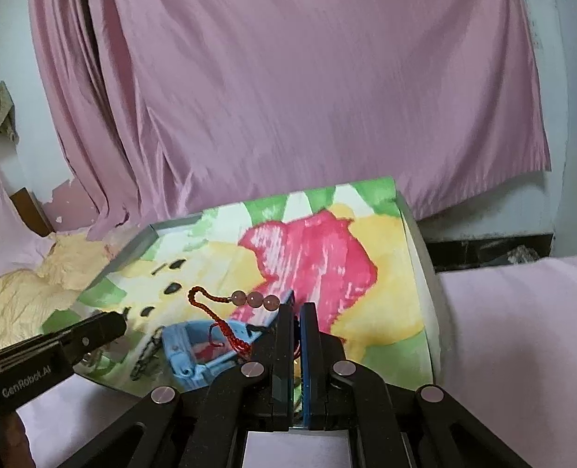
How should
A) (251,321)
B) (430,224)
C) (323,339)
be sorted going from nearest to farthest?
1. (323,339)
2. (251,321)
3. (430,224)

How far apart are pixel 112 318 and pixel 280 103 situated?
829mm

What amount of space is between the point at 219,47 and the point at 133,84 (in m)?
0.39

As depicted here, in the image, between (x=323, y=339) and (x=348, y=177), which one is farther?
(x=348, y=177)

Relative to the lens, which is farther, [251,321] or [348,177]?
[348,177]

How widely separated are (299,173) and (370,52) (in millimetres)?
464

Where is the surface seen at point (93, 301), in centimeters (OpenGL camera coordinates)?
(-23.2, -7.9, -27.6)

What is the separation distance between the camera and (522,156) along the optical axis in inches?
29.23

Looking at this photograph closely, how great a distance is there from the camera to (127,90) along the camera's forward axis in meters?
0.88

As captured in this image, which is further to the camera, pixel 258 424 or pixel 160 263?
pixel 160 263

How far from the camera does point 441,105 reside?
28.79 inches

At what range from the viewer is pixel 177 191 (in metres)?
0.90

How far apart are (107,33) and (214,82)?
0.56 m

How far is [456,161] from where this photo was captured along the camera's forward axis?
77.1 centimetres

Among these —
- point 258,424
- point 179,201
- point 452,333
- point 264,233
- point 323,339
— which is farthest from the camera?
point 179,201

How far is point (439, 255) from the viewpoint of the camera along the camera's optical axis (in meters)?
1.11

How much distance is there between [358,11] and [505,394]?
953mm

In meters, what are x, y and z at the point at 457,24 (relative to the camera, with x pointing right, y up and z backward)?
(0.521, 0.655, -0.588)

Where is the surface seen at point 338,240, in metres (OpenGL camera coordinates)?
(0.050, -0.007, -0.285)

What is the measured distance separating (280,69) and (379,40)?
0.33 m

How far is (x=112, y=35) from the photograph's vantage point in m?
0.76

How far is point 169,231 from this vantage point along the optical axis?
391mm

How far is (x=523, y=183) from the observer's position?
0.85 metres
